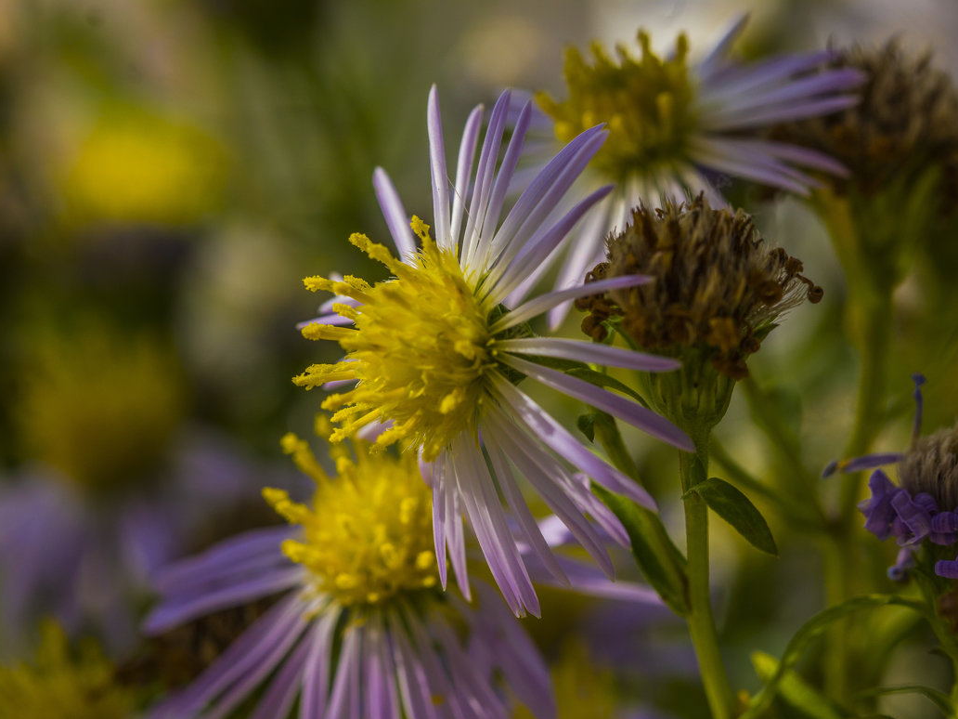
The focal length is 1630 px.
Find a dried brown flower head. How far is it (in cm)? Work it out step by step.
Position in the image: (696, 284)
Endpoints: (588, 278), (822, 291)
Apparent size = sqrt((822 - 588)**2 + (291 - 278)**2) = 234 px
Physical size ~ 1.4 cm
Distance = focal length * physical size / apparent size = 1630 * 1.4 / 234 = 9.8 cm
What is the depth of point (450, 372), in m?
0.105
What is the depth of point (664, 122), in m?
0.128
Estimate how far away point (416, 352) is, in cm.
10.5
